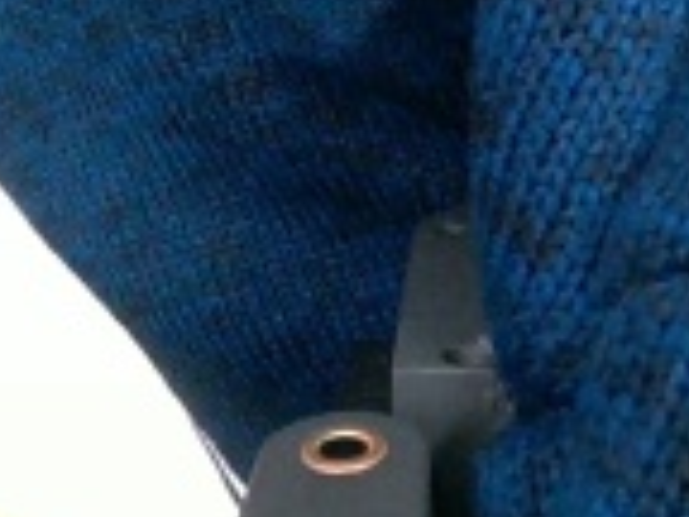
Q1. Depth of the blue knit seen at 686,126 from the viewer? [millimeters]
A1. 74 mm

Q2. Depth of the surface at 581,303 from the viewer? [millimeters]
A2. 76 mm

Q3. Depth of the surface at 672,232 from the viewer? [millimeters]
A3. 72 mm

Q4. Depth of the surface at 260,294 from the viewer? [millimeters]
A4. 127 mm

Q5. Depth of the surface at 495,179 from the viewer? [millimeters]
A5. 80 mm

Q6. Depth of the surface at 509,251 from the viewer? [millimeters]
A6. 79 mm

